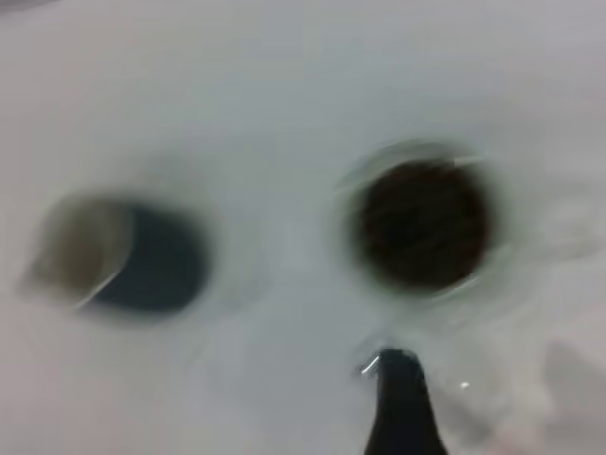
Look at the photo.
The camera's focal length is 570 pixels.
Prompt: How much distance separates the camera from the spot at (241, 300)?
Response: 0.416m.

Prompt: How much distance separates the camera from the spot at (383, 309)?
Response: 0.369m.

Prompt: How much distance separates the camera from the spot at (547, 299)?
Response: 0.328m.

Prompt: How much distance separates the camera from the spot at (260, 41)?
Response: 0.444m.

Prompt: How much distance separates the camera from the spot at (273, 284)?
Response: 0.406m.

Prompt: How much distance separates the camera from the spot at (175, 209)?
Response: 0.454m.

